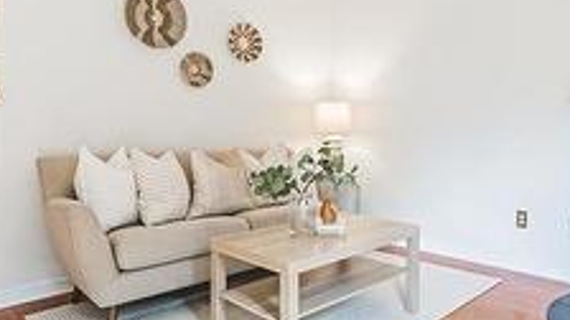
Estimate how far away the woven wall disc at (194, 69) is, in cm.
330.8
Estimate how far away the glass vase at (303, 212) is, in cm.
224.4
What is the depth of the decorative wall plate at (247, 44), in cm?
361.7
